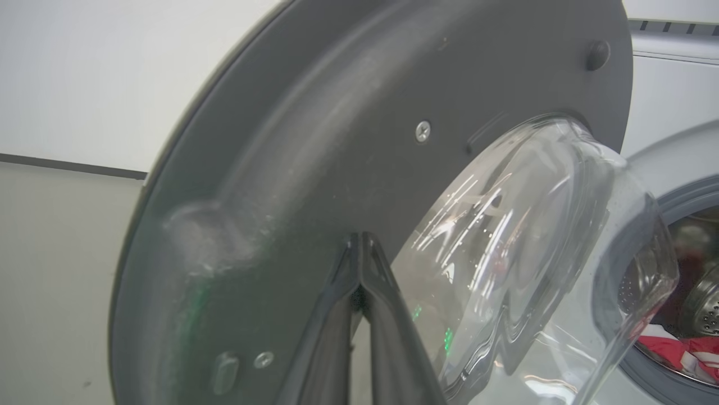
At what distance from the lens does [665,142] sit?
11.71 inches

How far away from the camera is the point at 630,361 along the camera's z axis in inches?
14.28

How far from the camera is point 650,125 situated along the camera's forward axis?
0.304 metres

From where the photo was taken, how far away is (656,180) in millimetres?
311

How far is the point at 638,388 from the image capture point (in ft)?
1.160

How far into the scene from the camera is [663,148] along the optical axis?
0.985 feet

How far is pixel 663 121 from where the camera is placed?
29.4 centimetres

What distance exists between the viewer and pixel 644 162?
1.031ft

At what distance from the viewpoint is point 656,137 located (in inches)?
11.89
